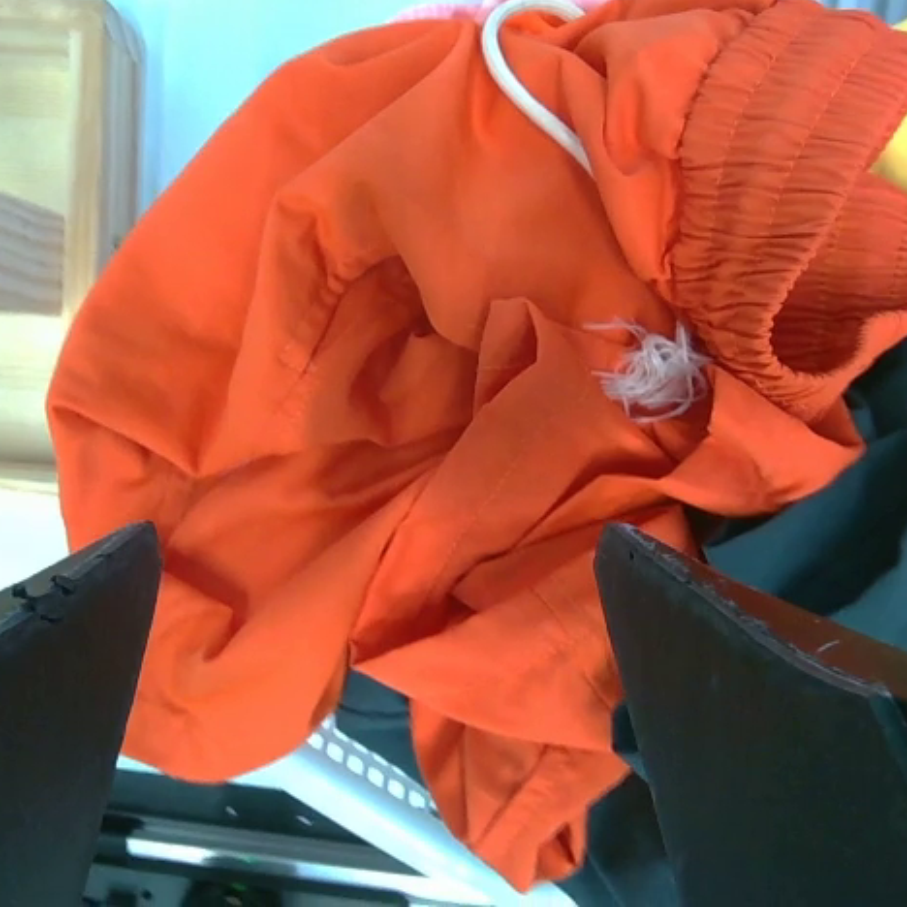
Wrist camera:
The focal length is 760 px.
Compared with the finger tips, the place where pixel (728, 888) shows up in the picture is lower.
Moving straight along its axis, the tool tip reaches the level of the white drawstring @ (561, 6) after 19.9 cm.
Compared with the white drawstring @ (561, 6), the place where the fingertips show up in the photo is lower.
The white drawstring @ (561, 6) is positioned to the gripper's right.
